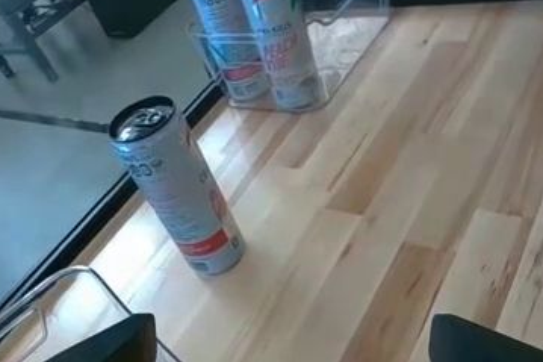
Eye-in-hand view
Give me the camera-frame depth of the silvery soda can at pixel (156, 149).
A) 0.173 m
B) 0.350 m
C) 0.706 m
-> B
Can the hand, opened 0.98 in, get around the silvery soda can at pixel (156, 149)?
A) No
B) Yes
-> A
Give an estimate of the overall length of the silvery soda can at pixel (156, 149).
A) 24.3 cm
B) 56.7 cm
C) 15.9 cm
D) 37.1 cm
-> C
